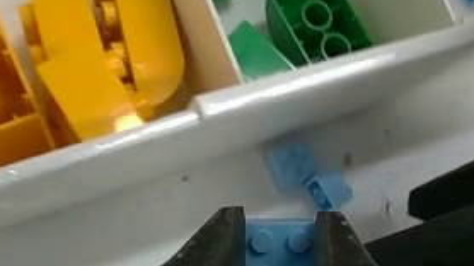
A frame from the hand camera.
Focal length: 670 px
Input: Could you tell me whether the small light blue lego located at <292, 164> would fit into a gap 4 cm wide?
Output: yes
Input: If you measured from the camera, would the small light blue lego located at <292, 164> or the small light blue plastic brick located at <277, 244> be closer?
Output: the small light blue plastic brick
